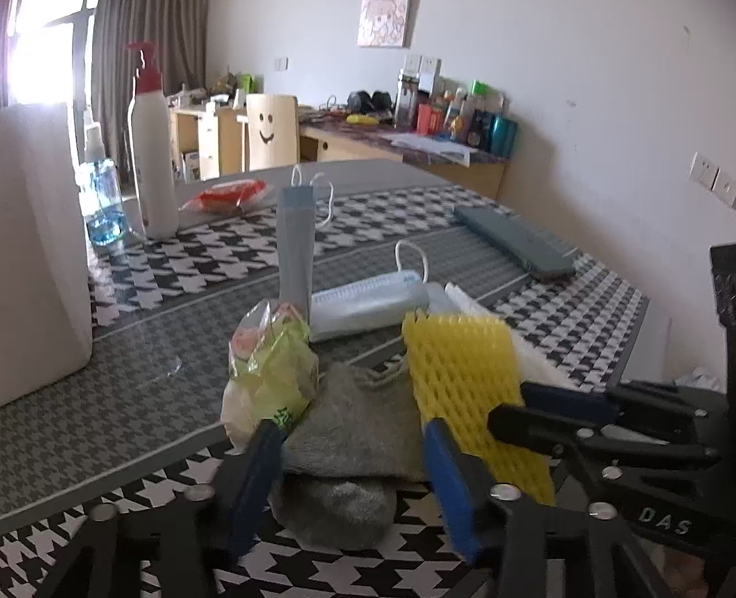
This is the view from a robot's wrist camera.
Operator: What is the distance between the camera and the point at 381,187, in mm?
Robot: 485 millimetres.
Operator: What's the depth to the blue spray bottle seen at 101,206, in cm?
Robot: 26.3 centimetres.
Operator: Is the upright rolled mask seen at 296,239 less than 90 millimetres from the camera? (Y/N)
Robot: N.
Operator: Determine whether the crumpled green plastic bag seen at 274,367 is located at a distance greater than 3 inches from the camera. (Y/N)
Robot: Y.
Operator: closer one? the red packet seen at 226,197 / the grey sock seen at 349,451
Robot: The grey sock.
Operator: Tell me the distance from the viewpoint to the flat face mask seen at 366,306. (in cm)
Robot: 21.6 centimetres.
